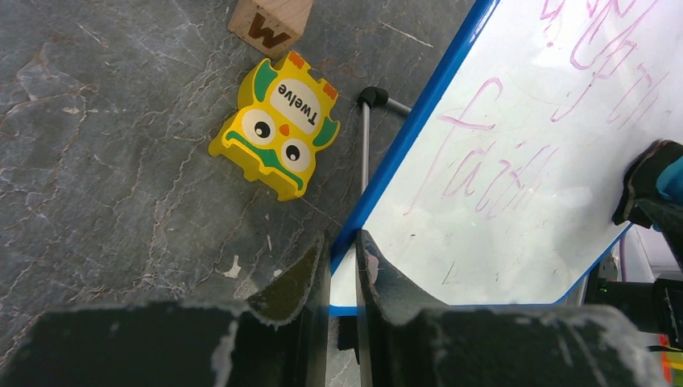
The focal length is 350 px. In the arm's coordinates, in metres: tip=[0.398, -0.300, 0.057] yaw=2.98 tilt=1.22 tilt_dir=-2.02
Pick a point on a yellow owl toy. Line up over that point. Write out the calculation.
Yellow owl toy: pixel (275, 127)
Spot straight below the gripper: (289, 246)
Error right in the image ≈ -0.021 m
Error up in the image ≈ 0.055 m
Image right, in the arm's axes = (cos(yaw), sin(yaw)) = (cos(2.98), sin(2.98)) = (-0.987, 0.161)
Image up, in the arm's axes = (-sin(yaw), cos(yaw)) = (-0.161, -0.987)
Move = error right · image right + error up · image up = -0.021 · (-0.987, 0.161) + 0.055 · (-0.161, -0.987) = (0.012, -0.058) m
Goal = tip + move = (0.398, -0.300) + (0.012, -0.058) = (0.410, -0.358) m
Distance to move = √(0.012² + (-0.058)²) = 0.059 m
Lined up to begin with (within 0.02 m)? 0.059 ≥ 0.02, so no
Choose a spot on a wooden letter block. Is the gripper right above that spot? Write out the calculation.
Wooden letter block: pixel (270, 19)
Spot straight below the gripper: (289, 246)
Error right in the image ≈ -0.031 m
Error up in the image ≈ 0.105 m
Image right, in the arm's axes = (cos(yaw), sin(yaw)) = (cos(2.98), sin(2.98)) = (-0.987, 0.161)
Image up, in the arm's axes = (-sin(yaw), cos(yaw)) = (-0.161, -0.987)
Move = error right · image right + error up · image up = -0.031 · (-0.987, 0.161) + 0.105 · (-0.161, -0.987) = (0.014, -0.109) m
Goal = tip + move = (0.398, -0.300) + (0.014, -0.109) = (0.412, -0.409) m
Distance to move = √(0.014² + (-0.109)²) = 0.110 m
Lined up (within 0.02 m)? 0.110 ≥ 0.02, so no
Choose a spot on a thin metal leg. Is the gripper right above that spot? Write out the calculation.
Thin metal leg: pixel (365, 141)
Spot straight below the gripper: (289, 246)
Error right in the image ≈ 0.051 m
Error up in the image ≈ 0.071 m
Image right, in the arm's axes = (cos(yaw), sin(yaw)) = (cos(2.98), sin(2.98)) = (-0.987, 0.161)
Image up, in the arm's axes = (-sin(yaw), cos(yaw)) = (-0.161, -0.987)
Move = error right · image right + error up · image up = 0.051 · (-0.987, 0.161) + 0.071 · (-0.161, -0.987) = (-0.062, -0.062) m
Goal = tip + move = (0.398, -0.300) + (-0.062, -0.062) = (0.336, -0.362) m
Distance to move = √((-0.062)² + (-0.062)²) = 0.088 m
Lined up (within 0.02 m)? 0.088 ≥ 0.02, so no
